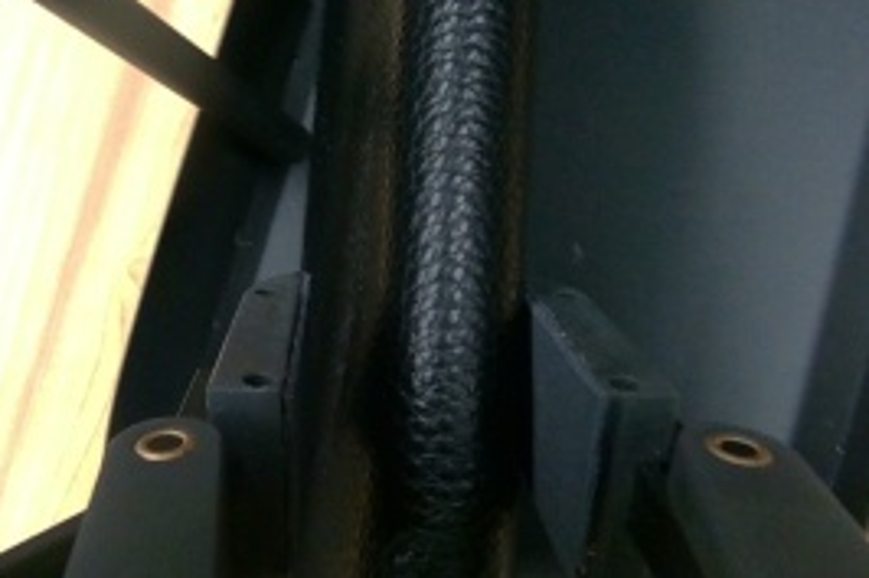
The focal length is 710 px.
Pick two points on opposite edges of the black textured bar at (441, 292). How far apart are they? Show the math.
Actual size ≈ 3.0 cm
Opposite edges: (316, 286), (519, 296)
Size in pixels = √((519 − 316)² + (296 − 286)²) = 203 px
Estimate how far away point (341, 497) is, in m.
0.094
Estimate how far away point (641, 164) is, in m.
0.159
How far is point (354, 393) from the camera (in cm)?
9.6
